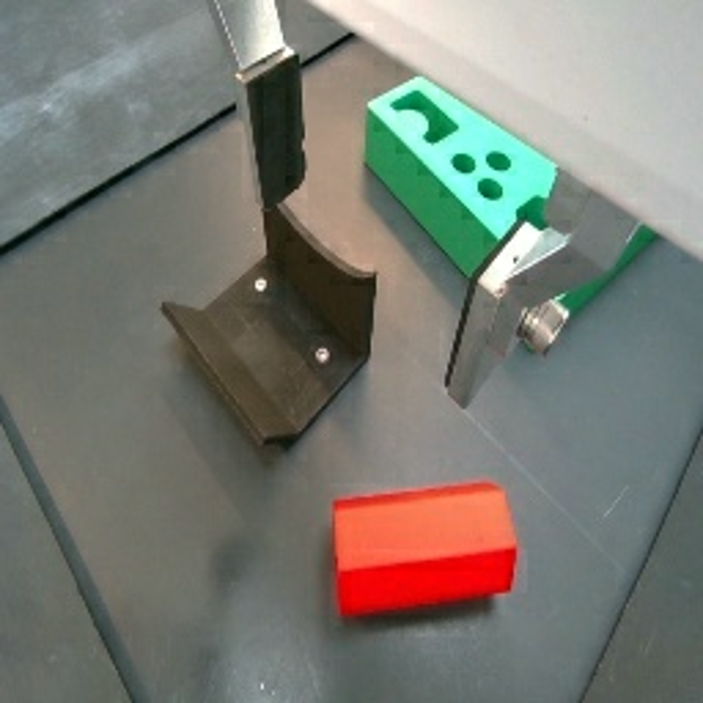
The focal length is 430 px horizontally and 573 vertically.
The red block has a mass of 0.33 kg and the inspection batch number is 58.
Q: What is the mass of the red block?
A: The red block has a mass of 0.33 kg.
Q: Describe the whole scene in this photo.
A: A gripper with two metal fingers hangs over a dark grey surface. Below it are a black bracket with two screws and a red block, while a green block with holes and a cutout sits further back, partly hidden by the gripper.
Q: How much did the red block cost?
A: The photo can't tell.
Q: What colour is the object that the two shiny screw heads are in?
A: Black
Q: The point at column 48, row 369 closer than 75 cm to the lens?
A: yes
